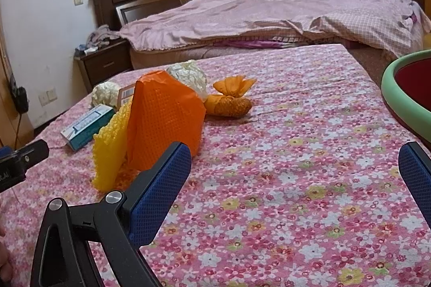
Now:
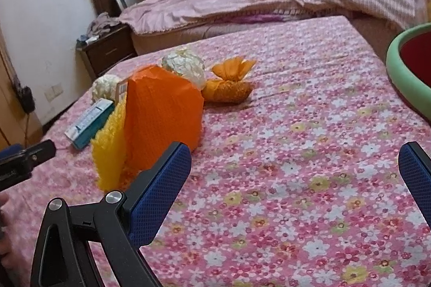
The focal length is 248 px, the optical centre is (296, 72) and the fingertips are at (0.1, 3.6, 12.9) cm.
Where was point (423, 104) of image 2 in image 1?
[416, 122]
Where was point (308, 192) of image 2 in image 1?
[305, 200]
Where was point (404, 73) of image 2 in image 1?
[399, 94]
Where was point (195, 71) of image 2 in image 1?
[198, 83]
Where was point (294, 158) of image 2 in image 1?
[291, 169]
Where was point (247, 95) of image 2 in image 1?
[246, 111]
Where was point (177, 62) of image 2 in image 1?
[182, 74]
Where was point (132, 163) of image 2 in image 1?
[130, 164]
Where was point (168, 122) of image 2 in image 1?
[171, 126]
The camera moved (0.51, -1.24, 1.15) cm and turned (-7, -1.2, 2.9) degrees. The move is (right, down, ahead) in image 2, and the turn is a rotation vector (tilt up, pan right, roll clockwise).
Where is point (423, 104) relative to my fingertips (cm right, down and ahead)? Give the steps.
Match in image 1: (416, 122)
Lens distortion: too large to triangulate
Depth ≈ 19.0 cm
Right of the camera ≈ 10.8 cm
Down from the camera ≈ 2.8 cm
Offset = (right, down, depth) - fingertips = (10.8, 2.8, 19.0) - (0.1, 3.6, 12.9) = (10.7, -0.8, 6.1) cm
Would the fingertips close on that exact spot? no
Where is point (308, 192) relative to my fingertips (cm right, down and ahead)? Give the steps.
Match in image 1: (305, 200)
Lens distortion: too large to triangulate
Depth ≈ 14.9 cm
Right of the camera ≈ 0.8 cm
Down from the camera ≈ 7.9 cm
Offset = (right, down, depth) - fingertips = (0.8, 7.9, 14.9) - (0.1, 3.6, 12.9) = (0.7, 4.3, 2.0) cm
Would the fingertips close on that exact spot? no
